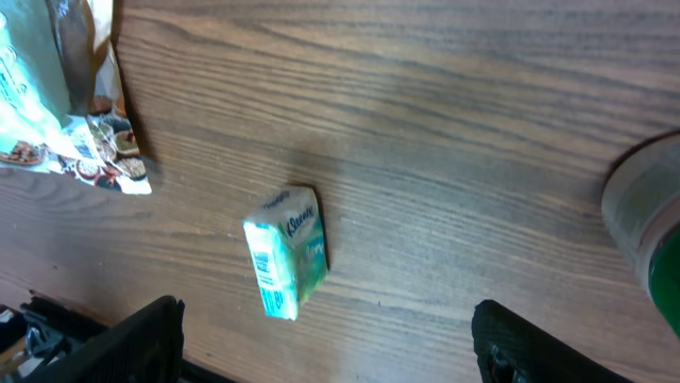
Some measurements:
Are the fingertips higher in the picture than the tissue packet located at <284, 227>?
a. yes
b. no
b
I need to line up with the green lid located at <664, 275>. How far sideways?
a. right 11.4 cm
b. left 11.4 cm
a
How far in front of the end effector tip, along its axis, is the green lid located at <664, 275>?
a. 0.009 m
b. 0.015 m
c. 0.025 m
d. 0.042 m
c
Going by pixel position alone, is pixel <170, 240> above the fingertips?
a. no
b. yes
b
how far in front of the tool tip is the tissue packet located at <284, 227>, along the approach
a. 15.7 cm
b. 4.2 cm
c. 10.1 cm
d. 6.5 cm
c
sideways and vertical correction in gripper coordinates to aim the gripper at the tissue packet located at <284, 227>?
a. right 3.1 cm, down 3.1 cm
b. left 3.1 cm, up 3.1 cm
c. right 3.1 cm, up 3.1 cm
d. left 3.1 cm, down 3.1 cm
d
